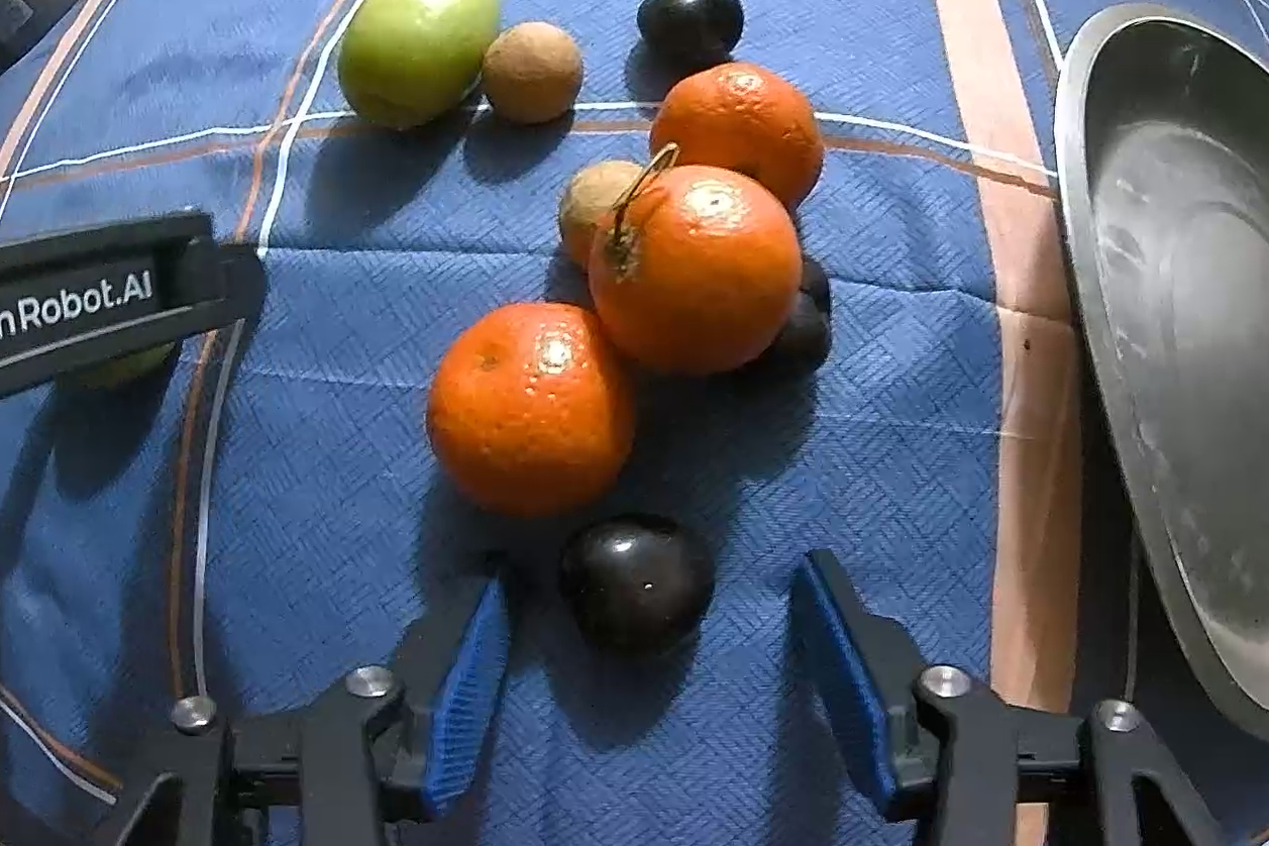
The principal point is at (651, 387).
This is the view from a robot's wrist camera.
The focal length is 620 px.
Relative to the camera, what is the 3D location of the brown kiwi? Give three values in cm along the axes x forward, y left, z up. (12.7, 2.7, 7.7)
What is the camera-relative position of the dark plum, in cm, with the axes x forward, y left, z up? (10.3, 0.2, -3.1)
